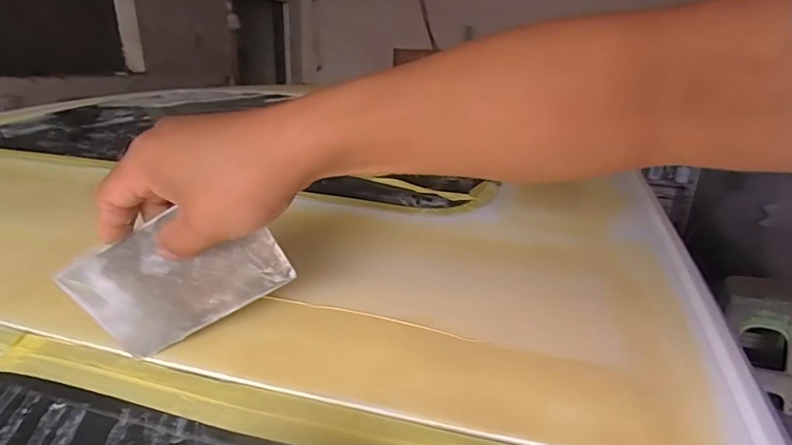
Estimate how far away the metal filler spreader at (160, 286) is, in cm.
29.3
